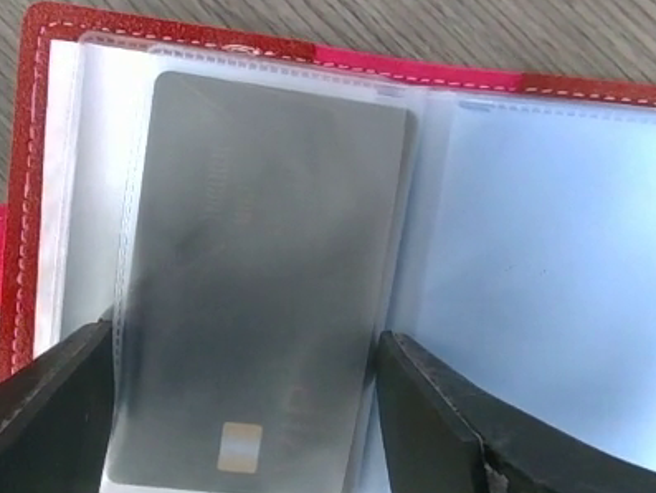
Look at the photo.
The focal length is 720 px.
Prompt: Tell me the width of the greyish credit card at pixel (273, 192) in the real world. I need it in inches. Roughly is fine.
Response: 2 in.

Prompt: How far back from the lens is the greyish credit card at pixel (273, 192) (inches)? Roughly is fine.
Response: 6 in.

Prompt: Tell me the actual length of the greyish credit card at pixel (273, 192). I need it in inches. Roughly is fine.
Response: 3 in.

